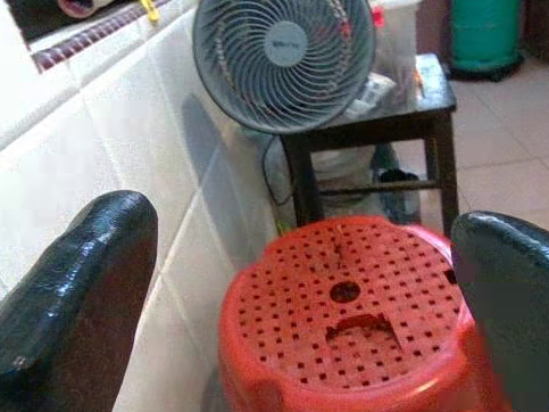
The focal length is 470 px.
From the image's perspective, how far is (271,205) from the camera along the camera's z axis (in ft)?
3.665

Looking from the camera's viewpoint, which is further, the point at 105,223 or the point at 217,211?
the point at 217,211

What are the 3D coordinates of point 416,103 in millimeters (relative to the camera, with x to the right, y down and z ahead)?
(287, -208, 925)

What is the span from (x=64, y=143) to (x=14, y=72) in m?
0.071

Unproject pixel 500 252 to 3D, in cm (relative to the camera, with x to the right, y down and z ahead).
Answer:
(4.1, 0.8, 8.4)

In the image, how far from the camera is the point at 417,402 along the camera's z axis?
0.407 meters

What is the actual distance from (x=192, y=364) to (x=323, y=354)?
238 millimetres

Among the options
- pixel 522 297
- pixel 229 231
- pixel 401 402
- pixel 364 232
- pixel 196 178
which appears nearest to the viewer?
pixel 522 297

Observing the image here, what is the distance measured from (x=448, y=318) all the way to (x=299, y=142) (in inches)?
16.19

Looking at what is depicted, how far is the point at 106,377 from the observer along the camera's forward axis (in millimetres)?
77

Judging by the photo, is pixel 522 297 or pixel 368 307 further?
pixel 368 307

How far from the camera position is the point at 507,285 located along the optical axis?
3.24 inches

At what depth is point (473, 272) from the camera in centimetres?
9.6

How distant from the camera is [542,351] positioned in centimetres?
7.3

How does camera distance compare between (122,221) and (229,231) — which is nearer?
(122,221)

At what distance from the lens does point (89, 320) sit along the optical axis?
68 millimetres

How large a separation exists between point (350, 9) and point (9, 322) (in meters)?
0.623

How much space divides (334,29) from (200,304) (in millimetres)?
421

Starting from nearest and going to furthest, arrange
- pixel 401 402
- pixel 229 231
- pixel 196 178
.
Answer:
pixel 401 402 → pixel 196 178 → pixel 229 231

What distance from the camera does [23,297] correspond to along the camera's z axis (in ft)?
0.209

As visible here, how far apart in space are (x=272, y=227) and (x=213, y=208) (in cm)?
36.9

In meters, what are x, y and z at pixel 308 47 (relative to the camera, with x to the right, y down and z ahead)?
(0.046, -0.215, 0.618)

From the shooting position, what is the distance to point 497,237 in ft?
0.276
